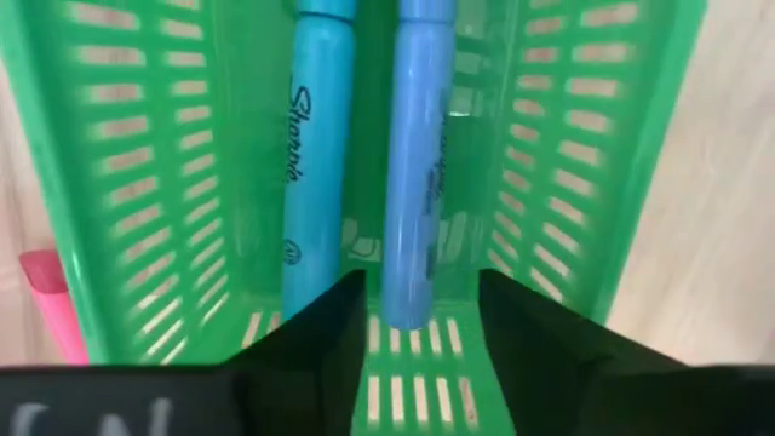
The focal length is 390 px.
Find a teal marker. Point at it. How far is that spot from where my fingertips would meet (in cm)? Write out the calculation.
Where the fingertips would meet: pixel (427, 290), depth: about 11.0 cm
Teal marker: pixel (317, 158), depth: about 10.2 cm
Forward = object depth - fingertip depth = 10.2 - 11.0 = -0.8 cm
Right of the fingertips: about -2.9 cm
Down from the fingertips: about -3.6 cm
Total distance = sqrt(forward^2 + right^2 + down^2) = sqrt((-0.8)^2 + (-2.9)^2 + (-3.6)^2) = 4.7 cm
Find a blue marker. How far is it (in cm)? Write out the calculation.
Position in the image: (417, 158)
Opposite edges: (389, 161), (440, 165)
Span in pixels = sqrt((440 - 389)^2 + (165 - 161)^2) = 51 px
Physical span: about 1.4 cm
Depth = focal length * physical span / span in pixels = 390 * 1.4 / 51 = 10.7 cm
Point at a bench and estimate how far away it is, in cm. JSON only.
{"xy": [727, 218], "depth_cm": 14.5}
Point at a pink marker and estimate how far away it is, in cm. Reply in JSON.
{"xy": [50, 302], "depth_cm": 13.8}
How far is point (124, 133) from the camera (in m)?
0.082
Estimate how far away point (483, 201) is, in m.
0.136
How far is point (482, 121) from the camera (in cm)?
12.6
